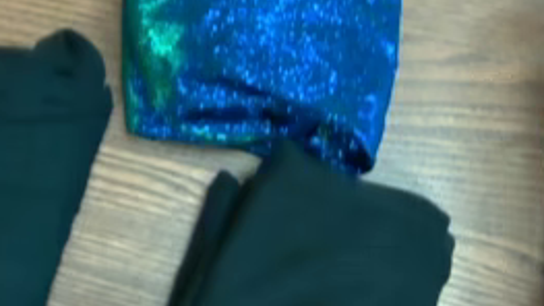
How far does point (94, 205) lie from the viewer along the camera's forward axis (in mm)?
388

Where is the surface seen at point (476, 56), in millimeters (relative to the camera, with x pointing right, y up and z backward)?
(132, 63, -452)

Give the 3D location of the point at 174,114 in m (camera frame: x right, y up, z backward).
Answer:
(-0.054, 0.021, -0.364)

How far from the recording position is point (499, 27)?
46.1 centimetres

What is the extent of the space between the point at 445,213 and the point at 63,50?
230 millimetres

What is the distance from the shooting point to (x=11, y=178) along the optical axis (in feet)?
1.172

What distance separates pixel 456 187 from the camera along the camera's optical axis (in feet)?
1.386

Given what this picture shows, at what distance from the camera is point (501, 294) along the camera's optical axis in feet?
1.331

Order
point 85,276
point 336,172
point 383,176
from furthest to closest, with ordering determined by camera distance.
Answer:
point 383,176, point 85,276, point 336,172

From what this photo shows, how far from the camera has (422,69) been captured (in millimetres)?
445

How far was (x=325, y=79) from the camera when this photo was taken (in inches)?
14.17

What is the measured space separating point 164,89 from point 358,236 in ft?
0.415

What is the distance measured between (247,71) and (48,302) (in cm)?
17.0

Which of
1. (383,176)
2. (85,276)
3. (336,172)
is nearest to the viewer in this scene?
(336,172)

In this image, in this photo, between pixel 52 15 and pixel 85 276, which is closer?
pixel 85 276

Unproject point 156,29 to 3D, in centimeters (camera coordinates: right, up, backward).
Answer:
(-6.3, 6.7, -36.1)

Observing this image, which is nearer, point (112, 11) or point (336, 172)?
point (336, 172)

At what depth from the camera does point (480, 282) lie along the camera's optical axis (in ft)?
1.332

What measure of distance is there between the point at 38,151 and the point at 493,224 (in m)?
0.271

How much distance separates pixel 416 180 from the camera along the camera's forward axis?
0.420m

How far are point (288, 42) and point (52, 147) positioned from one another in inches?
5.58

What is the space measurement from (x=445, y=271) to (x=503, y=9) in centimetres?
19.9
